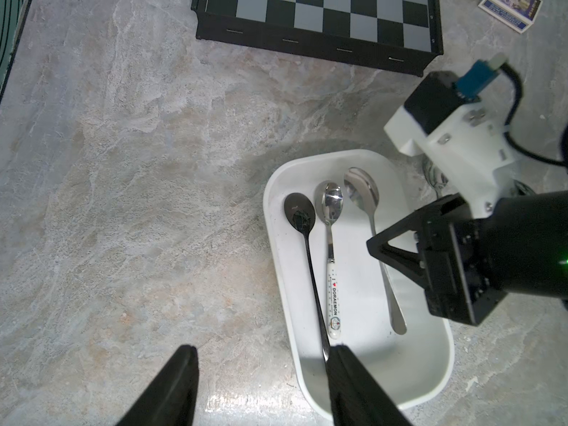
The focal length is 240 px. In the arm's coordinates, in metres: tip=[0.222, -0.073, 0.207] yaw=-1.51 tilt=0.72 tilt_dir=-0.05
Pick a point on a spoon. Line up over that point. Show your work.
Spoon: at (362, 190)
Where the gripper would land: (248, 308)
Error right in the image ≈ 0.138 m
Error up in the image ≈ 0.131 m
Image right, in the arm's axes = (cos(yaw), sin(yaw)) = (cos(-1.51), sin(-1.51)) = (0.061, -0.998)
Image up, in the arm's axes = (-sin(yaw), cos(yaw)) = (0.998, 0.061)
Move = error right * image right + error up * image up = 0.138 * (0.061, -0.998) + 0.131 * (0.998, 0.061) = (0.139, -0.130) m
New position = tip + move = (0.222, -0.073) + (0.139, -0.130) = (0.361, -0.203) m
Length of the move = sqrt(0.139^2 + (-0.130)^2) = 0.190 m
Lined up before the move (within 0.02 m)? 0.190 >= 0.02, so no
